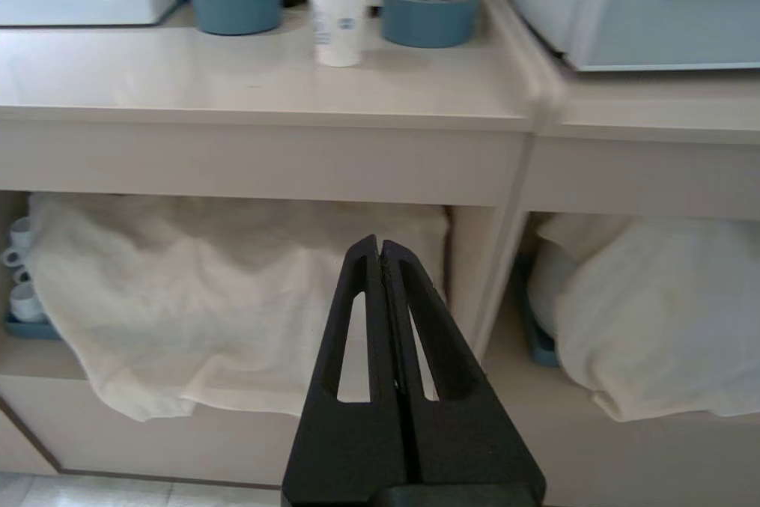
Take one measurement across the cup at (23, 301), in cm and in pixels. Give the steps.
True span ≈ 7.3 cm
Edge pixels: (18, 284), (31, 322)
Span in pixels = √((31 - 18)² + (322 - 284)²) = 40 px
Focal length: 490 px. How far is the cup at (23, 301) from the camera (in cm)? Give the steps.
Depth = focal length · true span / span in pixels = 490 · 7.3 / 40 = 89.4 cm
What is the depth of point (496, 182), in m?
0.50
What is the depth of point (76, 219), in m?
0.82
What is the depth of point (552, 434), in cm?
83.1
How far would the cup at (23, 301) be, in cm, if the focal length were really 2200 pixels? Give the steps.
Depth = focal length · true span / span in pixels = 2200 · 7.3 / 40 = 401.5 cm
